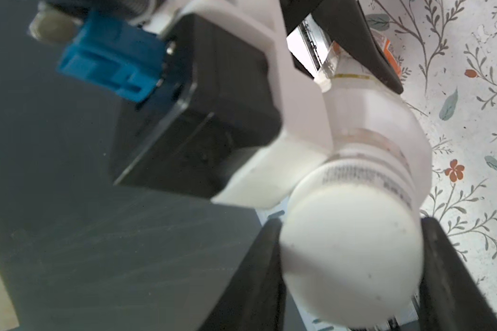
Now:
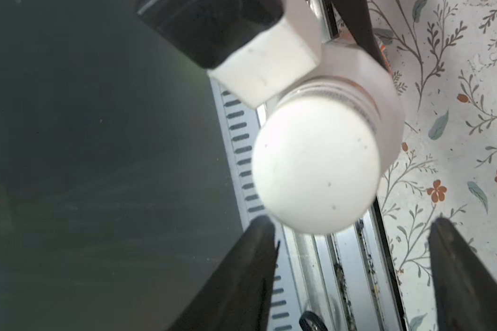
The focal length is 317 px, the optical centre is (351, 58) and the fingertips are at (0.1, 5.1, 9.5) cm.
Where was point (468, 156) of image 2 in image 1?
[483, 131]
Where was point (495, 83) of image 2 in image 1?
out of view
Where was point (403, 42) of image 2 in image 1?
[400, 24]
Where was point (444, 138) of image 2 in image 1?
[455, 117]
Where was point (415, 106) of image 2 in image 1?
[421, 89]
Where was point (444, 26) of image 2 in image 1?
[443, 0]
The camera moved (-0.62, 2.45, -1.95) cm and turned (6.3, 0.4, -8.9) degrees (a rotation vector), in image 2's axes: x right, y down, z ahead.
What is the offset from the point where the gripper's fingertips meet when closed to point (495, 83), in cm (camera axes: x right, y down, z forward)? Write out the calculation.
Match in image 1: out of view, so can't triangulate
Estimated depth ≈ 30.0 cm
Right of the camera ≈ 13.7 cm
Down from the camera ≈ 2.2 cm
Offset = (right, down, depth) - fingertips = (13.7, 2.2, 30.0) - (0.1, 5.1, 9.5) = (13.6, -2.9, 20.5) cm
If I closed now, would that point be between the fingertips? no
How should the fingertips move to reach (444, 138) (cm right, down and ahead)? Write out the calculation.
Match in image 1: (455, 117)
Lens distortion: small
Corrected for the turn = (455, 117) rotated by (-6.3, -0.4, 8.9) degrees = (442, 170)
Shift in y = 170 - 138 = 32 px
Pixels from centre = 170 - 58 = 112 px
Depth = (focal length * move down - pixels from centre * move ahead) / shift = (317 * 2.45 - 112 * (-1.95)) / 32 = (776.65 - (-218.4)) / 32 = 995.05 / 32 = 31.1 cm
Right of the camera ≈ 9.1 cm
Down from the camera ≈ 7.4 cm
Offset = (right, down, depth) - fingertips = (9.1, 7.4, 31.1) - (0.1, 5.1, 9.5) = (9.0, 2.3, 21.6) cm
If I closed now, would that point be between the fingertips? no
